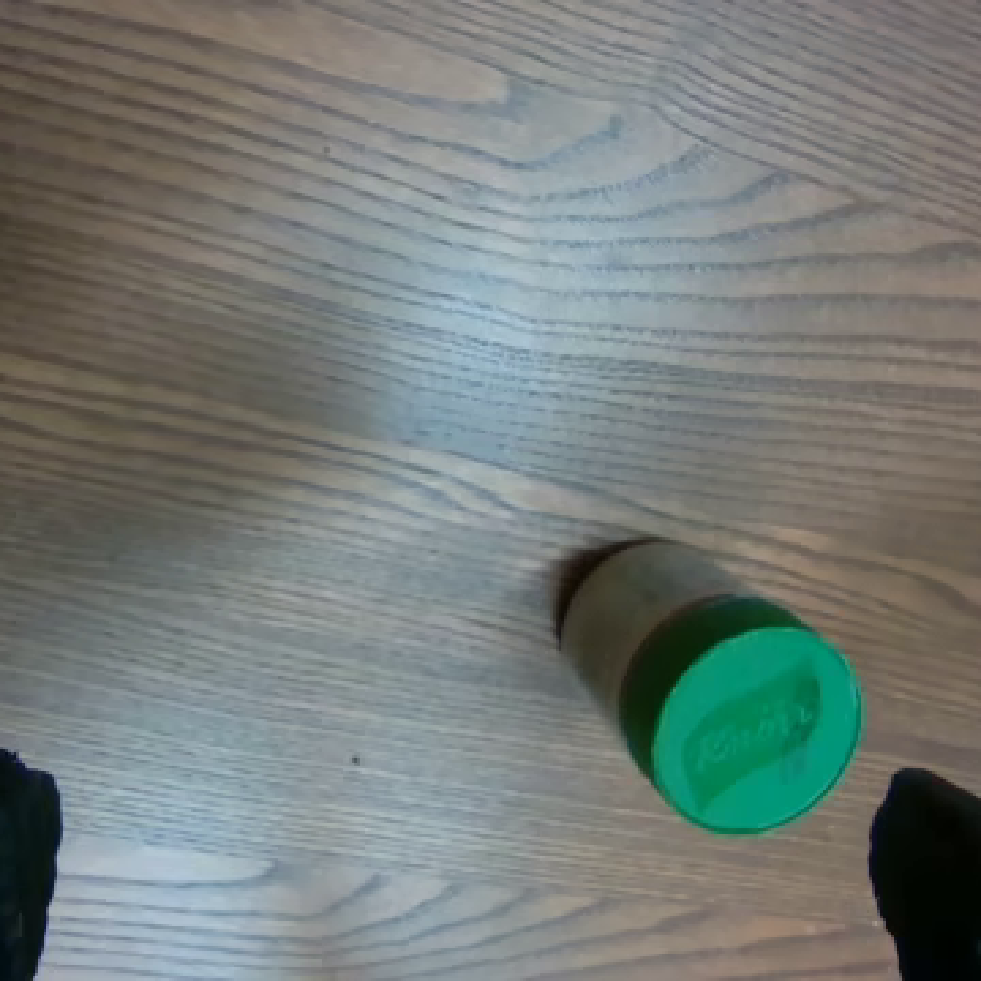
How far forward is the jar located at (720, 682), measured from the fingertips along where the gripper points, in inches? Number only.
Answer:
5.0
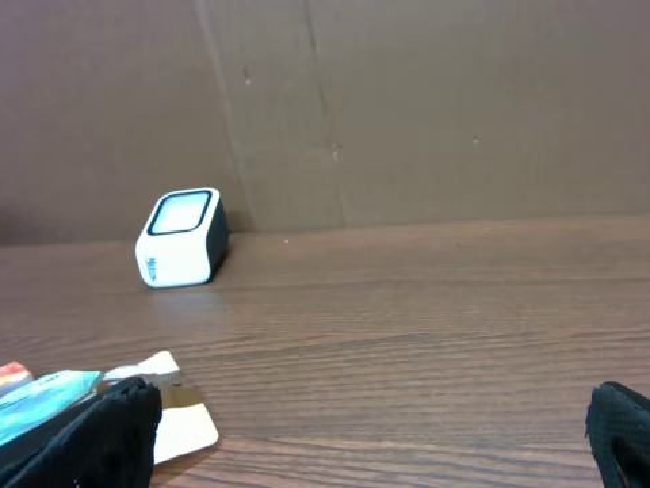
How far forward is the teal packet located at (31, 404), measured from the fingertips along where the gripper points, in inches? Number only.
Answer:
6.4
